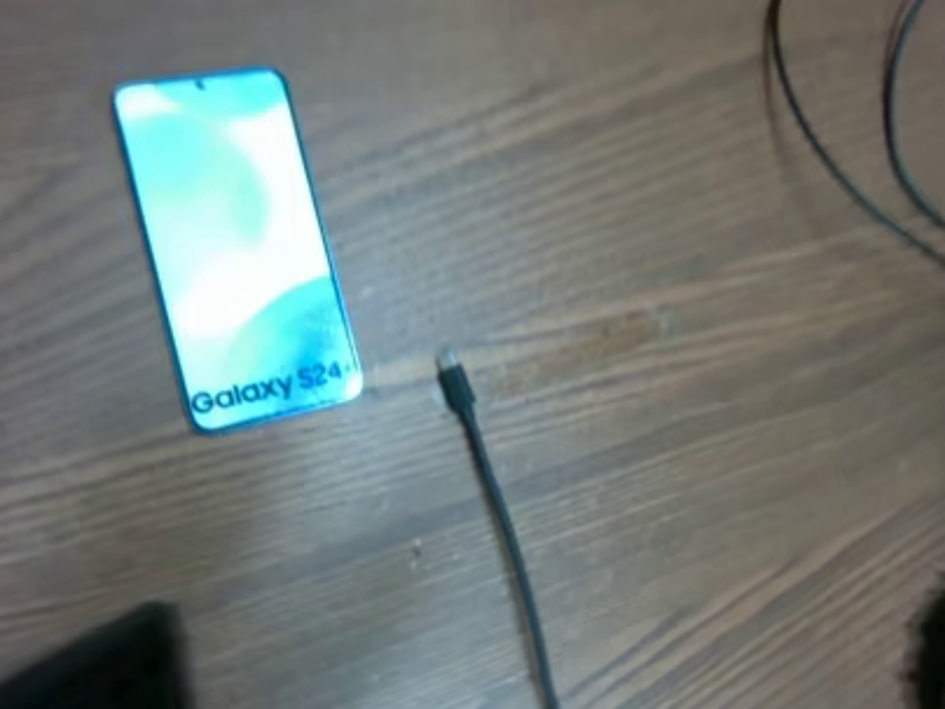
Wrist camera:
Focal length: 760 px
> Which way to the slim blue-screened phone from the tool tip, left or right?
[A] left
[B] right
[A] left
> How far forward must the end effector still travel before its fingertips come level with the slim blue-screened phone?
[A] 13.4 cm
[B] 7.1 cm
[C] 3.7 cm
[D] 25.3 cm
[D] 25.3 cm
